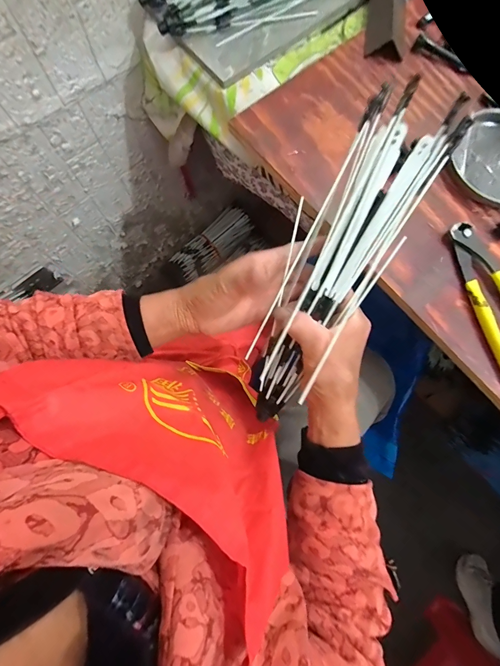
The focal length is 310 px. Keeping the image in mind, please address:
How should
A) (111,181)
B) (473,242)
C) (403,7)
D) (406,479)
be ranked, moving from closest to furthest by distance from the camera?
(473,242), (403,7), (111,181), (406,479)

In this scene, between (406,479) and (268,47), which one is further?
(406,479)

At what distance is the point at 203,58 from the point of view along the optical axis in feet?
1.465

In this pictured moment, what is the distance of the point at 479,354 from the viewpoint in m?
0.362

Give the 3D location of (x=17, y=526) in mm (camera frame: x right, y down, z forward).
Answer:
(-83, 69, 112)

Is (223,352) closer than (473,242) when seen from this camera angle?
No

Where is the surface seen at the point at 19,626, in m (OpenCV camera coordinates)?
(-0.089, 0.113, 0.121)

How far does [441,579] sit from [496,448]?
0.477 m

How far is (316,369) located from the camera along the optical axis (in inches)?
11.03

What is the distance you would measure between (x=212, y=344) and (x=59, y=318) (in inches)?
10.74

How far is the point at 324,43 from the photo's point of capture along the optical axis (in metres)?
0.462

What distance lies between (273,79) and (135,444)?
521mm

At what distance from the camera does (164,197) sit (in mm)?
830

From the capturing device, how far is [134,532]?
0.145m

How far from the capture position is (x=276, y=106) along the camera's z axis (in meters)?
0.422

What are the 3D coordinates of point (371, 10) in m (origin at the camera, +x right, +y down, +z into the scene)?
(0.178, -0.474, 0.459)

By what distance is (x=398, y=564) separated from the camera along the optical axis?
1127mm

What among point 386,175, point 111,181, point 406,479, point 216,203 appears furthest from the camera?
point 406,479

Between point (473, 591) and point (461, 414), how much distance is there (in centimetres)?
48.5

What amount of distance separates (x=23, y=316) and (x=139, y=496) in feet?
0.751

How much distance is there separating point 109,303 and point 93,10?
44.3cm

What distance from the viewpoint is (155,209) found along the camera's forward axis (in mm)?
843
